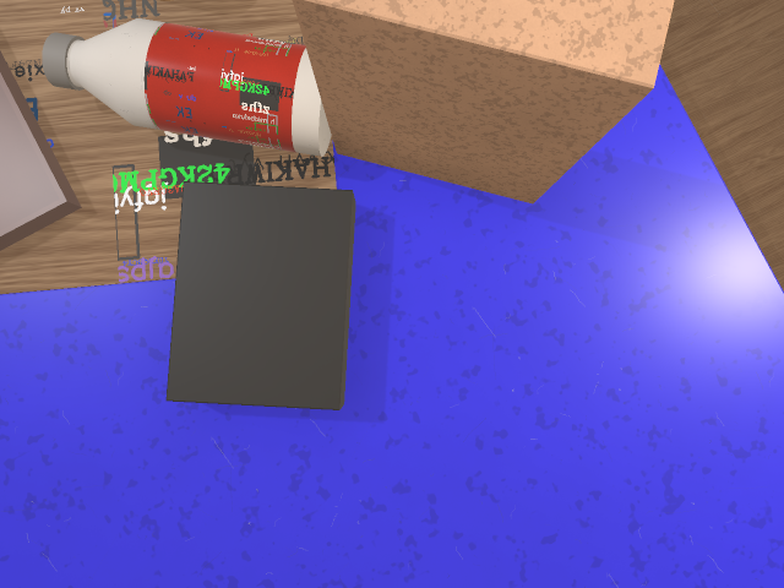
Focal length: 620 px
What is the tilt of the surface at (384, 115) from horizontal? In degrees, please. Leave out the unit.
90
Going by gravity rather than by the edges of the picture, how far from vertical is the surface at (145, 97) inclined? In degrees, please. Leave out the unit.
47
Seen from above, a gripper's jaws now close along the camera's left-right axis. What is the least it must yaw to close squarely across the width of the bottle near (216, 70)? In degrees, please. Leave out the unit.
82
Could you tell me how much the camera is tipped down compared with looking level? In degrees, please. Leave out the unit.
86
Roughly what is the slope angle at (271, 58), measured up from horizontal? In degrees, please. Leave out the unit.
20
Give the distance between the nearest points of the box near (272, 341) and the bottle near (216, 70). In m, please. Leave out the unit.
0.021
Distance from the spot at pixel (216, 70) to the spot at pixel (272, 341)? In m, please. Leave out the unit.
0.148
